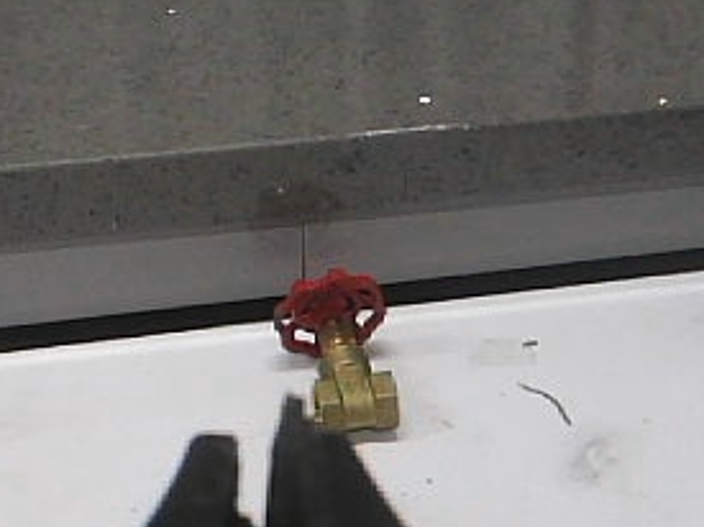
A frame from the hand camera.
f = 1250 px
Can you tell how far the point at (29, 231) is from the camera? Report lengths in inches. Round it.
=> 22 in
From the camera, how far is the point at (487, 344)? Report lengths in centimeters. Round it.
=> 60 cm
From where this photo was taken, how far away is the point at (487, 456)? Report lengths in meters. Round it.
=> 0.53 m
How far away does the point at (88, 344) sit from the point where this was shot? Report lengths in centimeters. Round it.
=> 60 cm
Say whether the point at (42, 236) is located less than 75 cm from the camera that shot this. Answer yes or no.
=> yes
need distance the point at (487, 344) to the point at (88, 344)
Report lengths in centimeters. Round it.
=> 19 cm
